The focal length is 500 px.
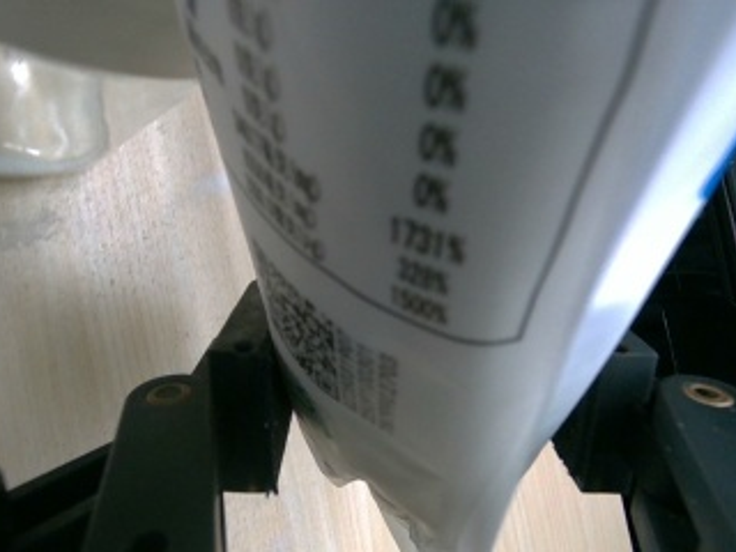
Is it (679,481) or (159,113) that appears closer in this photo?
(679,481)

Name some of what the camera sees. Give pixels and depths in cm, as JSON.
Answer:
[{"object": "pouch", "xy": [419, 231], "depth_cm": 4.4}]

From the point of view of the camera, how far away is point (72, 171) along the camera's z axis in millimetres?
141

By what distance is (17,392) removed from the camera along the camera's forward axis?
12.2 centimetres

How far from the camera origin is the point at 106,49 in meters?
0.08

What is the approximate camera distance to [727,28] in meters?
0.03

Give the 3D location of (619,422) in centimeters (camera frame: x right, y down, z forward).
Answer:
(3.9, 2.2, 7.7)

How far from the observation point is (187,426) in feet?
0.21

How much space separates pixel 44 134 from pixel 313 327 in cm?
12.1

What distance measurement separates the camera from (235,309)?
90 mm

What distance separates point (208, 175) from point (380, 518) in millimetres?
155

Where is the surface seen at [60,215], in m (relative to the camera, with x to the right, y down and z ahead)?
(-0.086, -0.017, 0.138)

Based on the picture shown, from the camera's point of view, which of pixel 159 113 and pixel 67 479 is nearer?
pixel 67 479

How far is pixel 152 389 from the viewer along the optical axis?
0.07 metres

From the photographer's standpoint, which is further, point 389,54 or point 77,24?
point 77,24

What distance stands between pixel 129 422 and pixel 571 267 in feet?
0.18

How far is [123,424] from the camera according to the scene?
64 mm

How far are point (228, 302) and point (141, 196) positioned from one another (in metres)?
0.04
